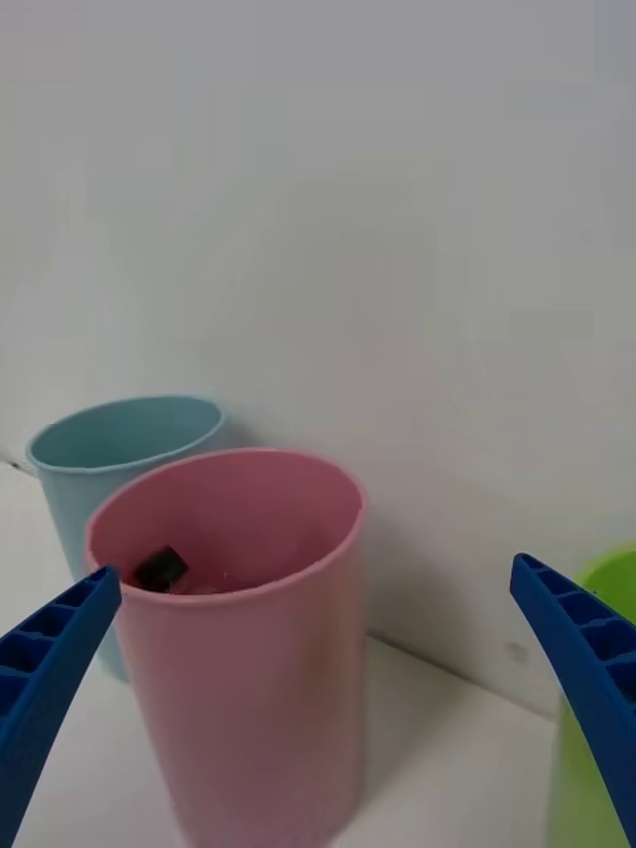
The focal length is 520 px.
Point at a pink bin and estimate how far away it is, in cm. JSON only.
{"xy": [252, 661], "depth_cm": 25.3}
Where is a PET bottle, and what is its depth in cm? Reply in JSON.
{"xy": [163, 569], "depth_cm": 36.6}
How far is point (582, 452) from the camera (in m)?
0.33
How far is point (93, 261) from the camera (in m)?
0.55
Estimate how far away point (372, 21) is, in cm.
30.8
